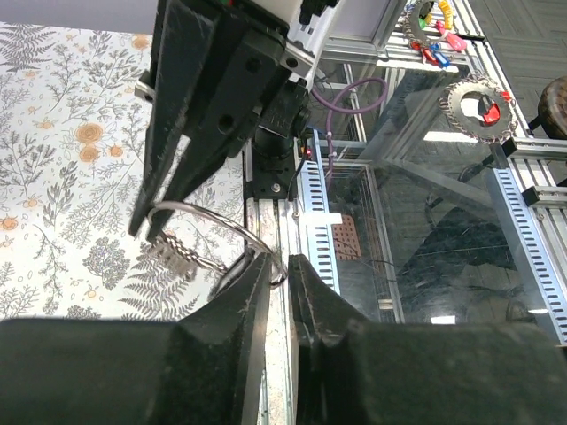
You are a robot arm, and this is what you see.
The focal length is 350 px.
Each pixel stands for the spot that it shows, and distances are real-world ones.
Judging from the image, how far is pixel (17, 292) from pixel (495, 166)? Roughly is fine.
approx. 79 centimetres
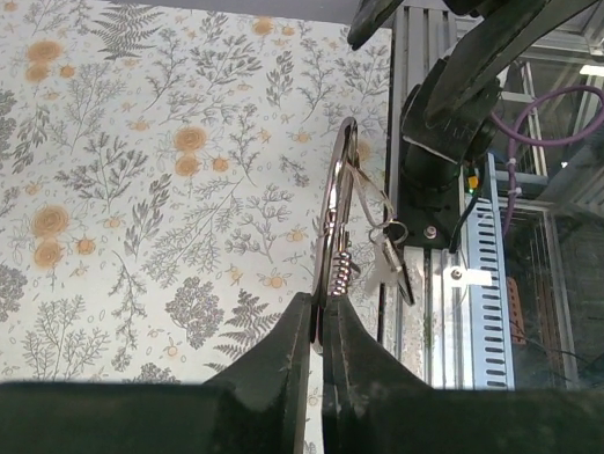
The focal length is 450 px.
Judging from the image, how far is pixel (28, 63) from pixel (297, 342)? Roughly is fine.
approx. 69 centimetres
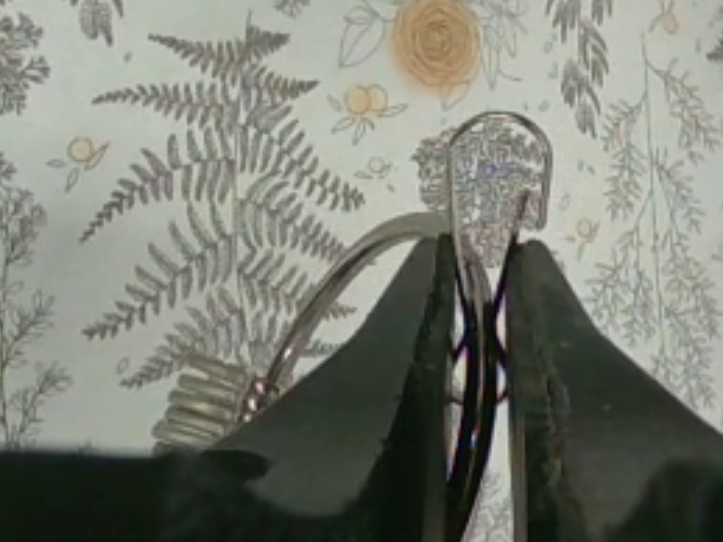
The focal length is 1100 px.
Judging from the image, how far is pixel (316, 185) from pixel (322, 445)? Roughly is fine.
approx. 31 centimetres
